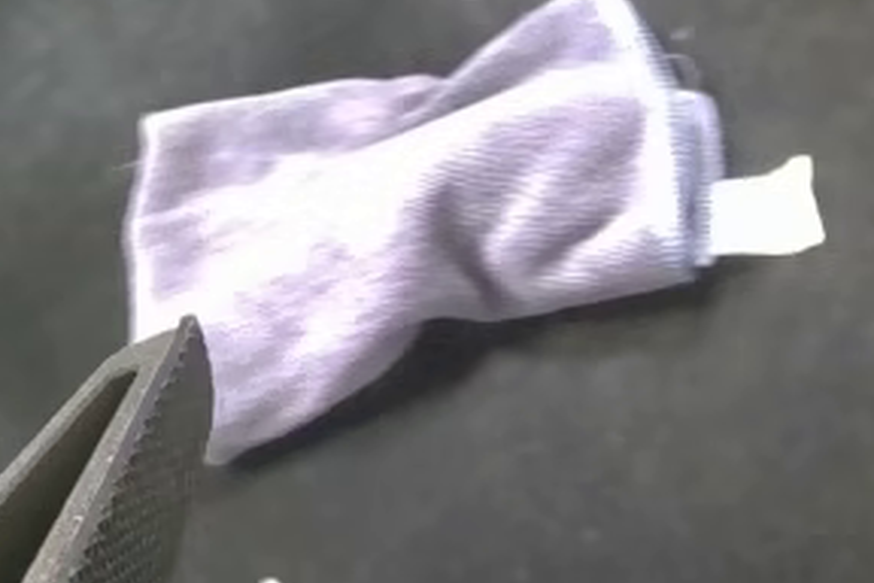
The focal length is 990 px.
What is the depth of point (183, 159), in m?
0.31
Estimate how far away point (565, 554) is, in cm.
25.0
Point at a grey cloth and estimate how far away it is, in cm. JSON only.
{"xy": [356, 207], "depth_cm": 25.9}
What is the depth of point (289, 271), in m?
0.26
